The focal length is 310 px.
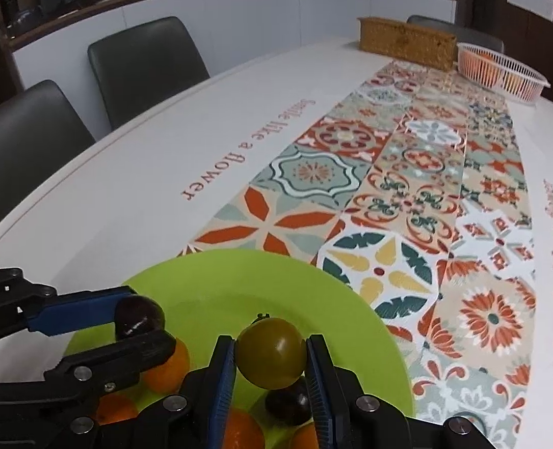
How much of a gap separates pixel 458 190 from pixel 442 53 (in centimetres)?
55.4

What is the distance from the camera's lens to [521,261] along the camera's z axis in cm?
21.9

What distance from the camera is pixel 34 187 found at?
1.933ft

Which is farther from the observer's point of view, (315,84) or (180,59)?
(180,59)

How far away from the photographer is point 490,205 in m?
0.27

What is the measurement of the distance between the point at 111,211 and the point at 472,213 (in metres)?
0.36

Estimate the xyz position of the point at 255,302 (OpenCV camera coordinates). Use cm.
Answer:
(-1.4, 5.0, 19.7)

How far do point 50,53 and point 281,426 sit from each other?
99.1 cm

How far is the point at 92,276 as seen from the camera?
0.773 ft

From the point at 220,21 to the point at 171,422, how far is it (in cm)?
139.1

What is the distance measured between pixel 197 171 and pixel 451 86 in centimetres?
56.0

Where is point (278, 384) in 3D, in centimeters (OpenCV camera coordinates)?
(0.1, 5.9, 10.6)

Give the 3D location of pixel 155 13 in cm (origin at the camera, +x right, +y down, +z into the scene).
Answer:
(-40.5, -74.4, 85.1)

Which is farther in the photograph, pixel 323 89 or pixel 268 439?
pixel 323 89

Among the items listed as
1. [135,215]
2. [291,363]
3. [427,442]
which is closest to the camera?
[427,442]

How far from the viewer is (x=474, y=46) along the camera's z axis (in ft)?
2.13

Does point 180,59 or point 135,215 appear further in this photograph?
point 180,59

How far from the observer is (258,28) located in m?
1.30

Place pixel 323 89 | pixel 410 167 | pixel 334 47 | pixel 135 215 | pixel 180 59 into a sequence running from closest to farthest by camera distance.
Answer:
pixel 135 215 → pixel 410 167 → pixel 323 89 → pixel 334 47 → pixel 180 59

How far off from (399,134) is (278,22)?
1.41 meters

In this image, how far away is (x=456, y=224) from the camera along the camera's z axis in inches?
10.07

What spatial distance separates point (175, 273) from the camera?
0.21 meters

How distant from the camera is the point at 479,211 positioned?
0.874 ft
